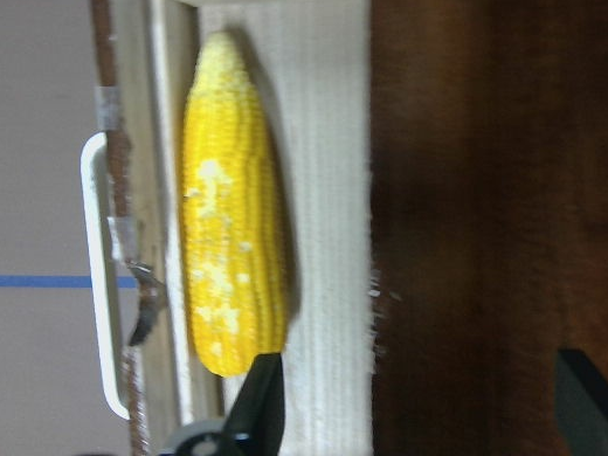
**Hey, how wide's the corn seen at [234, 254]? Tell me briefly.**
The span of the corn seen at [234, 254] from edge to edge is 4.8 centimetres.

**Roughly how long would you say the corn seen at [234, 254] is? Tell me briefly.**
The true length of the corn seen at [234, 254], not its pixel size, is 18.0 centimetres.

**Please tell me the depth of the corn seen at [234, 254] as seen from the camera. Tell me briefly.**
The camera sees the corn seen at [234, 254] at a depth of 27.4 centimetres.

